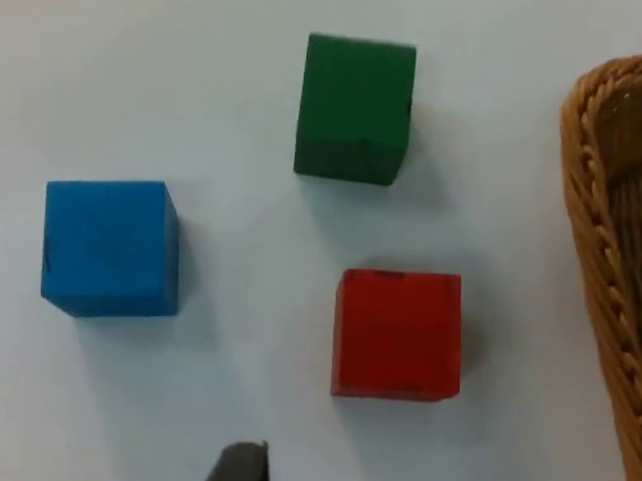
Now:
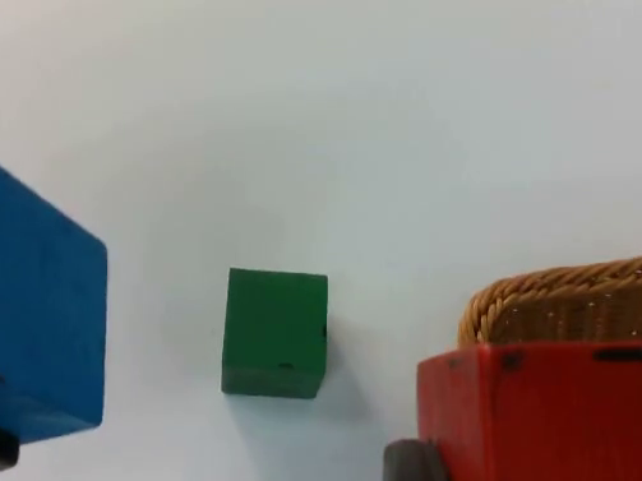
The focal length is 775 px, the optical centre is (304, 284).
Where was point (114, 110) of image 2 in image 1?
out of view
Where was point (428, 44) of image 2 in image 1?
out of view
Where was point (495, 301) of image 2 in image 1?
[606, 82]
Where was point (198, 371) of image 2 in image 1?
[270, 151]
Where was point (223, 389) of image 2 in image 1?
[296, 168]
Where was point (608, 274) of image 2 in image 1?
out of view
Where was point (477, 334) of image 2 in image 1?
[582, 117]
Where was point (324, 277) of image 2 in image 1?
[413, 49]
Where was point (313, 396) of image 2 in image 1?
[390, 182]
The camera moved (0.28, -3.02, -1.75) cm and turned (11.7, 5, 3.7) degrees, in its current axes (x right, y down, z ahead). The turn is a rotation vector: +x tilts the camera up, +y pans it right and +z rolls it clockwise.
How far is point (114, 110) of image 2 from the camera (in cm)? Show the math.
Same point in image 1: out of view, so can't triangulate
Depth ≈ 46.6 cm
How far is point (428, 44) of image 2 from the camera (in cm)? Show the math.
Same point in image 1: out of view, so can't triangulate
Depth ≈ 51.2 cm
